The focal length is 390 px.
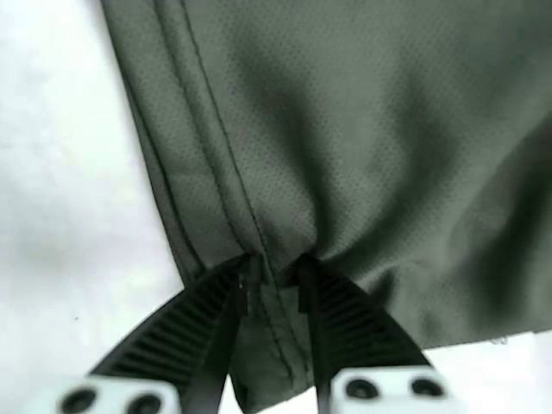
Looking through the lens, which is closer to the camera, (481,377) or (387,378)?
(387,378)

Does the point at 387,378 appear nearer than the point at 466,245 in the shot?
Yes

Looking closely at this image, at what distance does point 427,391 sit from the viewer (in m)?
0.074

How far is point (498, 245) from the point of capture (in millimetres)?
131

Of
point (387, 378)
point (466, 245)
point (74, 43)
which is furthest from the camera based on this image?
point (466, 245)

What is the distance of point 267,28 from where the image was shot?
0.105m

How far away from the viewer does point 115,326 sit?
5.35 inches

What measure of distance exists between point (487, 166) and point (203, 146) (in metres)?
0.085

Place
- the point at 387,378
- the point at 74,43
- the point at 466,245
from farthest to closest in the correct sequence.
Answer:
the point at 466,245
the point at 74,43
the point at 387,378

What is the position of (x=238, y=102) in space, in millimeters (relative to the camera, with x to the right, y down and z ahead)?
(-11, -30, 112)

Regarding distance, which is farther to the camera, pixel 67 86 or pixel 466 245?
pixel 466 245

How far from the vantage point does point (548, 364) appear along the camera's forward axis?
0.451 ft

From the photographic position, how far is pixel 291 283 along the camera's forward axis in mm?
131

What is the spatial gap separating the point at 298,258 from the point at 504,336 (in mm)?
77

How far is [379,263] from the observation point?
0.410ft

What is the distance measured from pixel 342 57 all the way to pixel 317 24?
0.011m

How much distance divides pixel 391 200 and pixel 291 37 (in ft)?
0.185

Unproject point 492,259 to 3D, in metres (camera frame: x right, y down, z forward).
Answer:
(0.073, 0.018, 0.133)

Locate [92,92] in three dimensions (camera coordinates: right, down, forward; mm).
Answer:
(-50, -31, 108)

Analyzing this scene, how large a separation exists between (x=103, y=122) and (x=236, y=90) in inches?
1.52

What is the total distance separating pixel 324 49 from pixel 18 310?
12.9cm

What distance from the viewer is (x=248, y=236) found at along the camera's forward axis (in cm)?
12.3

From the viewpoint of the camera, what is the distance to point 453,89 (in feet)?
0.362
